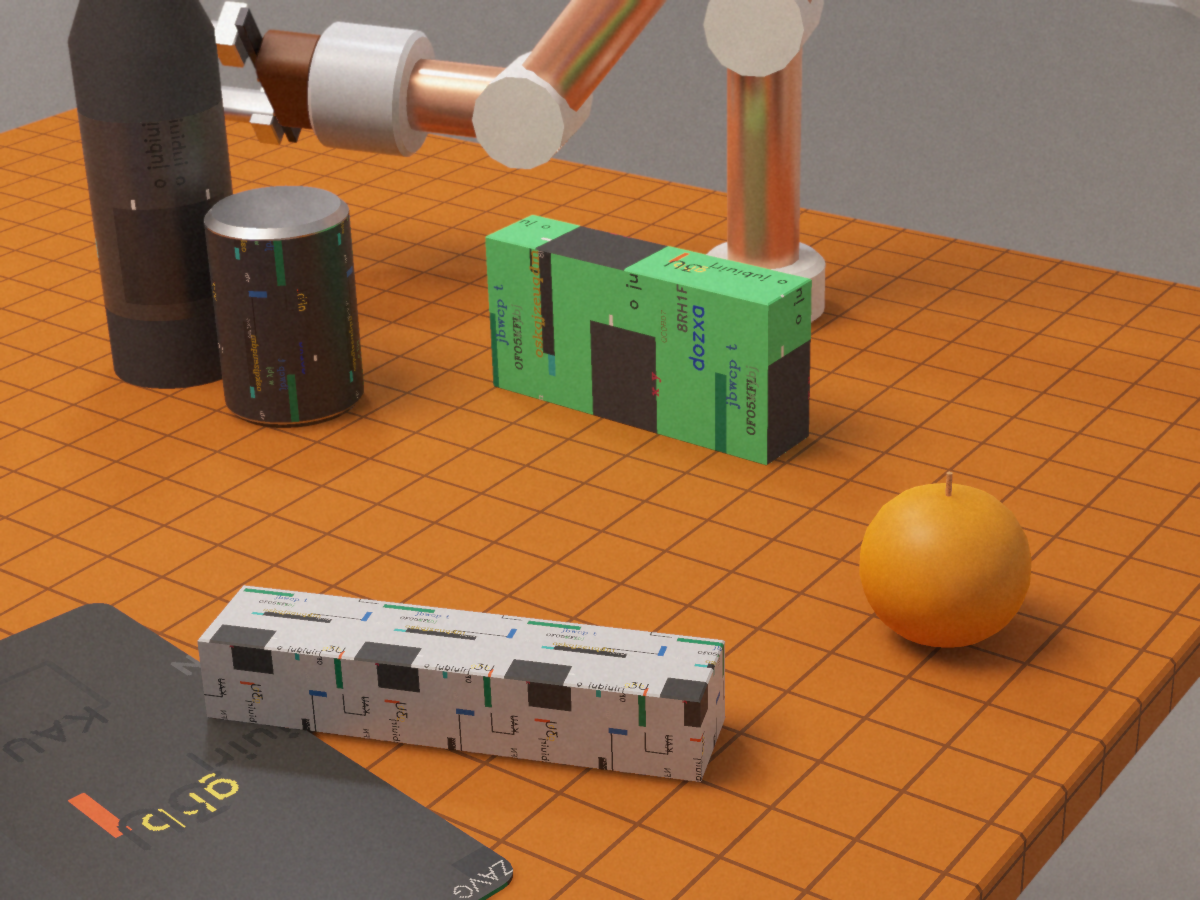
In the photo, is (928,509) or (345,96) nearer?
(928,509)

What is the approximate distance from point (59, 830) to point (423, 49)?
0.585 m

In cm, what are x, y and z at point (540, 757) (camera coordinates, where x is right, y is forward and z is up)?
(-2.3, 80.7, -11.9)

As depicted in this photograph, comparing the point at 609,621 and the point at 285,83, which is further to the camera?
the point at 285,83

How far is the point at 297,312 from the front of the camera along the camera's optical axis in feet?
3.480

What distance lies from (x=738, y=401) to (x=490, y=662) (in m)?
0.274

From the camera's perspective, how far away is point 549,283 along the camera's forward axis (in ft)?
3.537

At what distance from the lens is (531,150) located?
3.882 ft

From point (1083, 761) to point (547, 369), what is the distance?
402 millimetres

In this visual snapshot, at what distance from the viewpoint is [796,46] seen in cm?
111.0

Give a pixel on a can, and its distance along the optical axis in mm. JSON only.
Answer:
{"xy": [285, 305], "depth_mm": 1058}

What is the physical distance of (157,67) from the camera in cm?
106.5

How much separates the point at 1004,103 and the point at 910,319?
330.7 cm

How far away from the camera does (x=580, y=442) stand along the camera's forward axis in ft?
3.499

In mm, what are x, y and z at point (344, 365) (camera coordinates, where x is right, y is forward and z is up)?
(-133, 1090, 44)

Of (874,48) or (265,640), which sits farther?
(874,48)

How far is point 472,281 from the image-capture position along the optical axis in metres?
1.273

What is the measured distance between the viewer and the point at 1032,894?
203.3 centimetres
